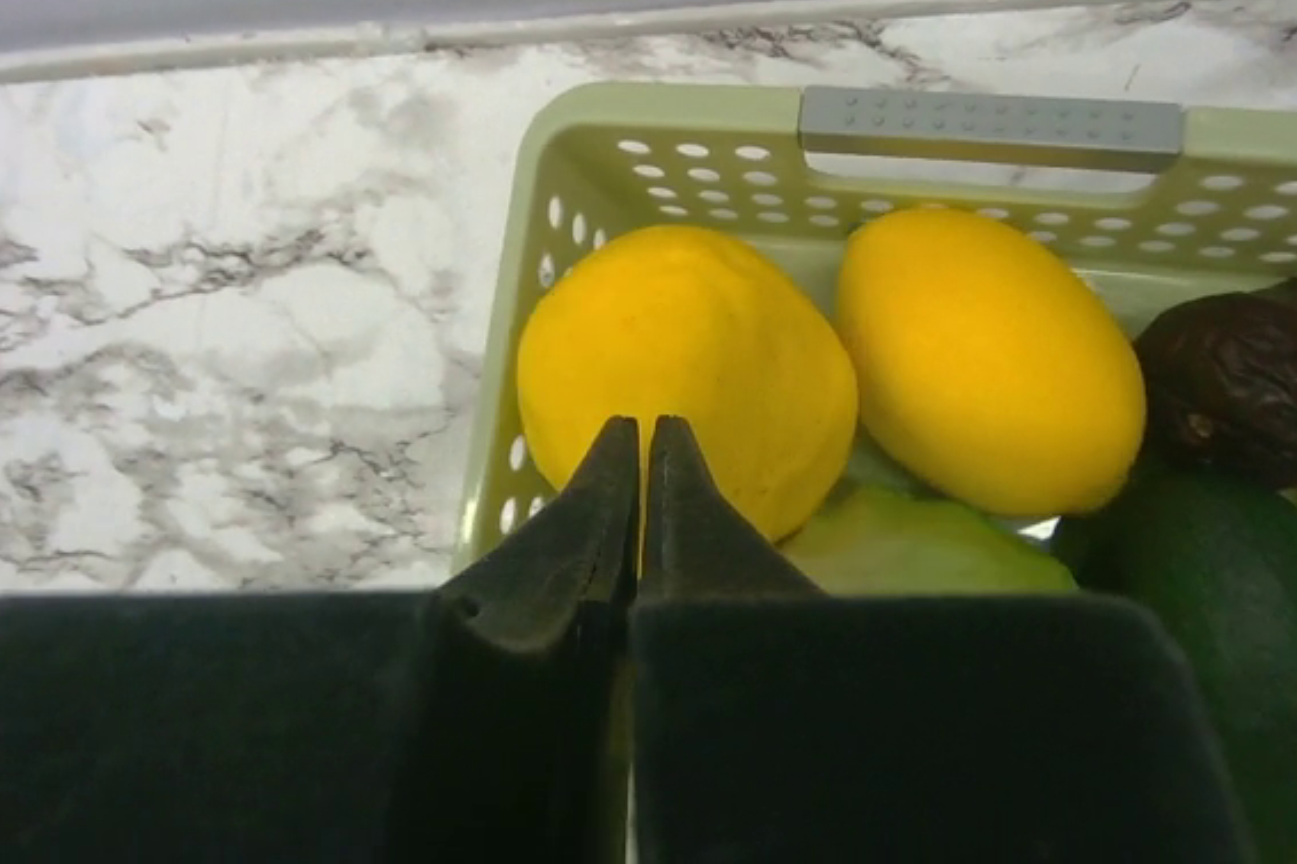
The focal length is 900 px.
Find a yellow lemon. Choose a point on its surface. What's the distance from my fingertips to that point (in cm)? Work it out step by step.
Where the fingertips would meet: at (652, 438), depth ≈ 14.9 cm
Yellow lemon: at (674, 319), depth ≈ 18.3 cm
Forward = object depth − fingertip depth = 18.3 − 14.9 = 3.4 cm
Right of the fingertips ≈ 0.3 cm
Down from the fingertips ≈ -1.9 cm
Straight-line distance = √(forward² + right² + down²) = √(3.4² + 0.3² + (-1.9)²) = 3.9 cm
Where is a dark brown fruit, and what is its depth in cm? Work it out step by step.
Location: (1250, 395)
Opposite edges: (1226, 295), (1263, 484)
Apparent size = √((1263 − 1226)² + (484 − 295)²) = 193 px
Actual size ≈ 4.5 cm
Depth = focal length × actual size / apparent size = 900 × 4.5 / 193 = 21.0 cm
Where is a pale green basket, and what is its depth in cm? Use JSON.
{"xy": [1261, 198], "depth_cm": 19.9}
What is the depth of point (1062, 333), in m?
0.206
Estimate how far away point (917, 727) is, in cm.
3.1
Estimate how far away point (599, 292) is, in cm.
19.0
